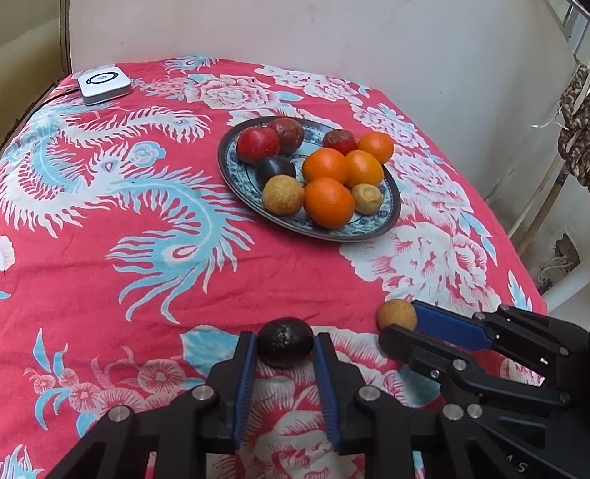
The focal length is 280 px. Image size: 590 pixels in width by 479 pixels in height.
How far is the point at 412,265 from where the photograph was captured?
7.71 inches

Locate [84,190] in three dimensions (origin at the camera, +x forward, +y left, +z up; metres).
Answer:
(0.153, 0.146, 0.039)

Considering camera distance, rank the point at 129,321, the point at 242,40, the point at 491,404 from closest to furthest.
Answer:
the point at 491,404
the point at 129,321
the point at 242,40

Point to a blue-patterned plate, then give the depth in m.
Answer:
[378, 225], 0.195 m

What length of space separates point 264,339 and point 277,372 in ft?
0.07

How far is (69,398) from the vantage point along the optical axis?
79mm

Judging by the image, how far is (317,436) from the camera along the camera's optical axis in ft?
0.35

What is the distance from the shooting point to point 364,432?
0.06 metres

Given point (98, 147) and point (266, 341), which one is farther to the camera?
point (98, 147)

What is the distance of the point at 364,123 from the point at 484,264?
230 millimetres

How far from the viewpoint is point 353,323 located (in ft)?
0.49

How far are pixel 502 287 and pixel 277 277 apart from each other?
0.23 meters

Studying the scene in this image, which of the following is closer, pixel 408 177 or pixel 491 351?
pixel 491 351

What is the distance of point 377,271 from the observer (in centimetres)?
18.0

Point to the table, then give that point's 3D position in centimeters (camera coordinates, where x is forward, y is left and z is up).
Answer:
(80,248), at (12.8, 12.5, -0.2)

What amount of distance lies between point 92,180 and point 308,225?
15.9 cm

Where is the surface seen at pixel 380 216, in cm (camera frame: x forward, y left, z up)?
(20.6, -6.5, 1.9)

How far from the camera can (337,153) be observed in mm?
193

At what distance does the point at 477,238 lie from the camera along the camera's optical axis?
256 mm
